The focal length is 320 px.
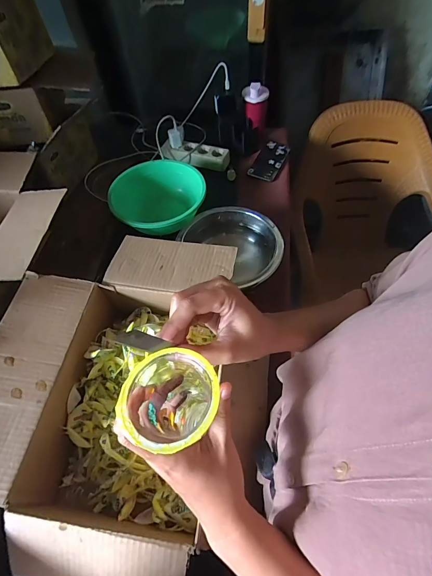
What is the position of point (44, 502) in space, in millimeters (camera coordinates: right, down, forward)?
(-259, 325, 484)

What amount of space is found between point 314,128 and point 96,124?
0.727m

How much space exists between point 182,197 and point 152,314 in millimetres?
373

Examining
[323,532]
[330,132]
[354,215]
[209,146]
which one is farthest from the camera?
[354,215]

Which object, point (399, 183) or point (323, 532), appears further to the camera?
point (399, 183)

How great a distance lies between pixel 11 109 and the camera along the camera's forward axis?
0.754m

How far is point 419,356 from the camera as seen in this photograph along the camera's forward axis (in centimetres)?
21.1

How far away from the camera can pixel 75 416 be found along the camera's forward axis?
19.87 inches

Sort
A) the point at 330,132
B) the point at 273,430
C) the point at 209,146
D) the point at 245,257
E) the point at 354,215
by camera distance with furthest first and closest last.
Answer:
the point at 354,215 > the point at 330,132 > the point at 209,146 > the point at 245,257 > the point at 273,430

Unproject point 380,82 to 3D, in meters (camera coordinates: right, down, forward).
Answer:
(0.804, -1.006, 1.551)

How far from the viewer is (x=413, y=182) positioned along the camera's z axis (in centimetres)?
117.1

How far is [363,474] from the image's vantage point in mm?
207

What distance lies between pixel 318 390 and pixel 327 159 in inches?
42.56

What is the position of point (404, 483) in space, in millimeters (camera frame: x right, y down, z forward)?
(113, 117, 187)

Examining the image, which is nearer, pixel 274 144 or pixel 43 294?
pixel 43 294

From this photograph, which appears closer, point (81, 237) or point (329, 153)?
point (81, 237)

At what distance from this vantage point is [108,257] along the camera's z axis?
0.788m

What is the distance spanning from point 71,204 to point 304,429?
0.763 meters

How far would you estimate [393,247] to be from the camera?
1.264 m

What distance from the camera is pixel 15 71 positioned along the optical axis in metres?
0.682

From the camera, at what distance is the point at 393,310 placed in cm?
24.0

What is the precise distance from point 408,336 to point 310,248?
1.090 metres

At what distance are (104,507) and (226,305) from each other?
43.7 centimetres
